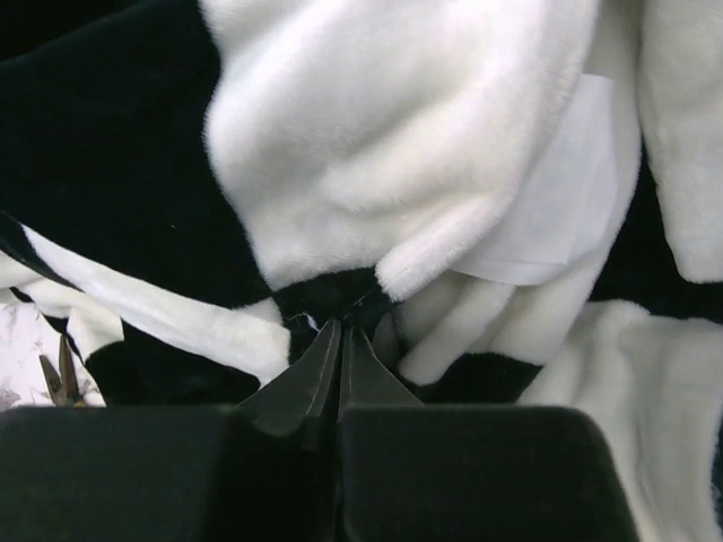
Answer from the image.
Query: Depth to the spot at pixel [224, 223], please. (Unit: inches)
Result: 5.3
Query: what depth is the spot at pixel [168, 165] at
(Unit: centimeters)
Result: 12.7
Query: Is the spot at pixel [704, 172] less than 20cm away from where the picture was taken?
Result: yes
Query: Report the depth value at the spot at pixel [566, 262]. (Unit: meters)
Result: 0.147
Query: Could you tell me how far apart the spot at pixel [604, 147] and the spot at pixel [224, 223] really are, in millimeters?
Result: 117
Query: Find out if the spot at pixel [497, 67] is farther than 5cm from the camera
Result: yes
